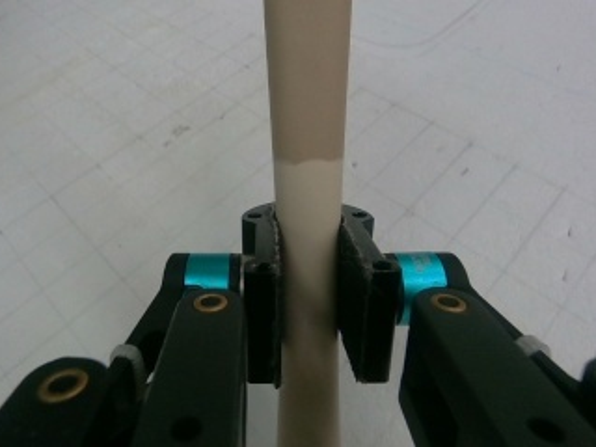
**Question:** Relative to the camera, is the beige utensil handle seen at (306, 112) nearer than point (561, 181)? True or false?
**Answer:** true

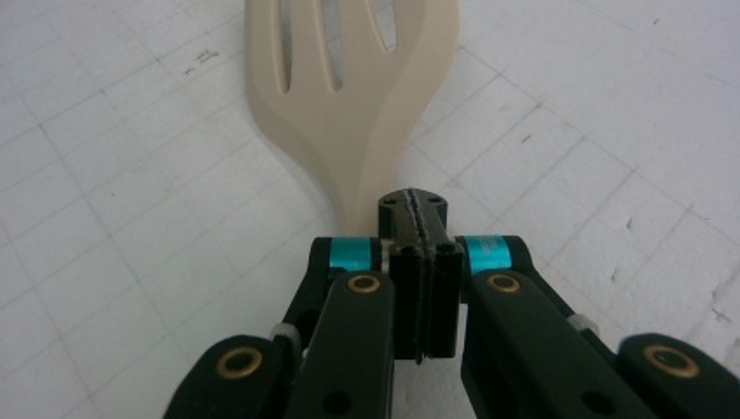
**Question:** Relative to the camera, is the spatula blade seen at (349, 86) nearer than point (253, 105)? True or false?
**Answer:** true

